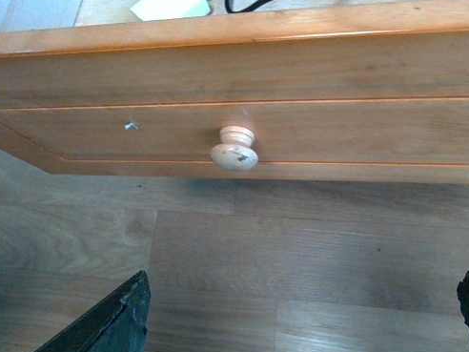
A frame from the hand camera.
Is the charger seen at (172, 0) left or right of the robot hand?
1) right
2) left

2

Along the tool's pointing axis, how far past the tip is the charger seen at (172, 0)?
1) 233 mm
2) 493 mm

1

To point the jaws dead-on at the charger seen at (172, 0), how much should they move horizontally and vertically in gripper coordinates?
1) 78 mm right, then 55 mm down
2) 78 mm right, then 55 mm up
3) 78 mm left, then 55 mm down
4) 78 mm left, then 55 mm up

4

